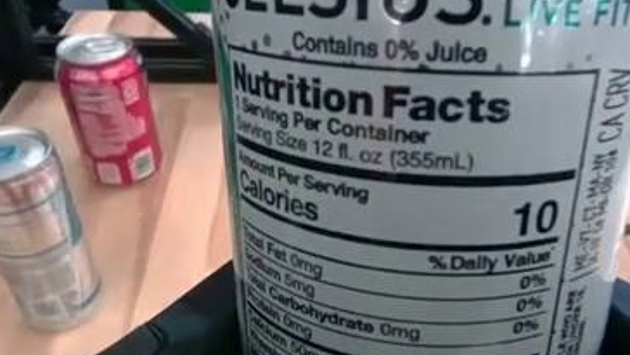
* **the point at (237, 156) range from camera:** 7.0 centimeters
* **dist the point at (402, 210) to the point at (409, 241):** 0.4 centimeters
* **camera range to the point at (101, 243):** 46.1 centimeters
